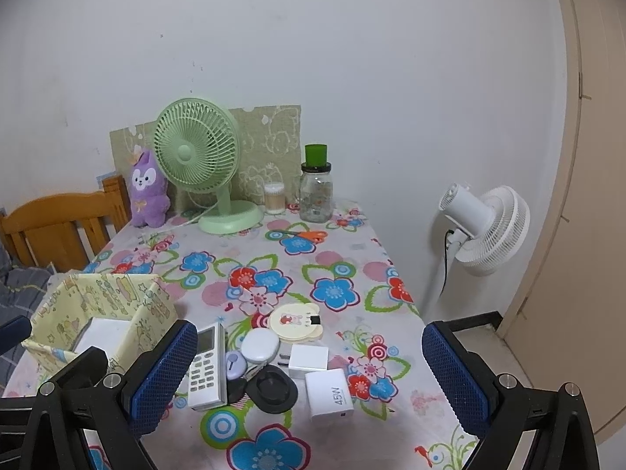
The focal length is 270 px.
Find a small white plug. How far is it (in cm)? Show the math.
Position in the image: (307, 357)
Endpoints: (289, 360), (327, 363)
Apparent size = √((327 - 289)² + (363 - 360)²) = 38 px
Physical size ≈ 4.4 cm
Depth = focal length · physical size / apparent size = 270 · 4.4 / 38 = 31.3 cm
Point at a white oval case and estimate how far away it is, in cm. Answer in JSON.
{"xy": [261, 346], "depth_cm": 32.1}
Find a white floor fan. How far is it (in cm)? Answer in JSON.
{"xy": [482, 231], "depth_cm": 64.5}
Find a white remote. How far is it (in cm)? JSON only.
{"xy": [207, 368], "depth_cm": 27.6}
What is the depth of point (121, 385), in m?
0.06
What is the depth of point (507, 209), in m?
0.58
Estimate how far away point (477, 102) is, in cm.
64.0
